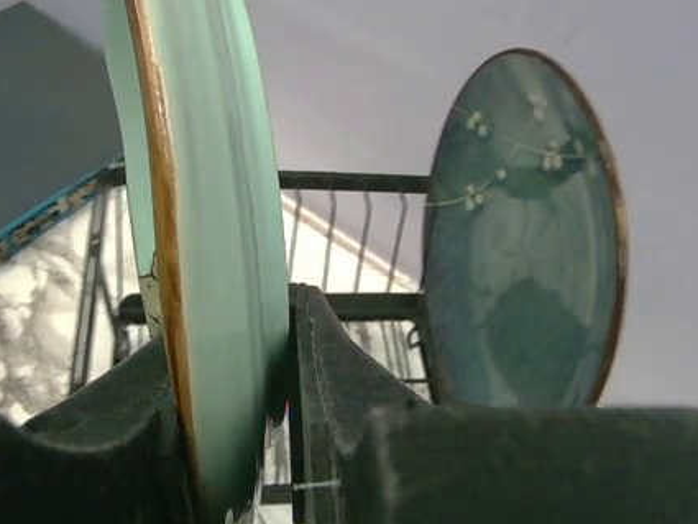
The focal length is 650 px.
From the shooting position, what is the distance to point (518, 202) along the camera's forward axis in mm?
360

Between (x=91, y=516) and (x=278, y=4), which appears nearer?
(x=91, y=516)

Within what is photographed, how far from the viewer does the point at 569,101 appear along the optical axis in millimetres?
284

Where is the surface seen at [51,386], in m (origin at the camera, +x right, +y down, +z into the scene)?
(-0.266, 0.112, 0.563)

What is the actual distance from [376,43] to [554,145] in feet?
0.838

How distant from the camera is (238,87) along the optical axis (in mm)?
92

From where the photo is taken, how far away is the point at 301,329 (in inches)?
4.44

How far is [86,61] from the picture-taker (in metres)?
0.733

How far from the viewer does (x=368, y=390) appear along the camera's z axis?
8.7 centimetres

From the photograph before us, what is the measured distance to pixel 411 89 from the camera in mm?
542

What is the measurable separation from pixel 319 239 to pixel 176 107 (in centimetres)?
63.6

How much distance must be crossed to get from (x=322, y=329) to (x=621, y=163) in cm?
43.3

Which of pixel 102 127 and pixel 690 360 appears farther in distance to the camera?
pixel 102 127

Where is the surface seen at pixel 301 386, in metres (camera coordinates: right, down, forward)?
(-0.007, 0.017, 0.089)

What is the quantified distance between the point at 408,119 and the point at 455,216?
0.563ft

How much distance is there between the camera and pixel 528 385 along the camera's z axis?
321mm

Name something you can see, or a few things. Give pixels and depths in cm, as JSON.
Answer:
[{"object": "dark plate", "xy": [523, 227], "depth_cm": 35.4}]

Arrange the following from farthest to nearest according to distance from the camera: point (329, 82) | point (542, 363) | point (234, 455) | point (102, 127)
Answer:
point (102, 127) > point (329, 82) > point (542, 363) > point (234, 455)
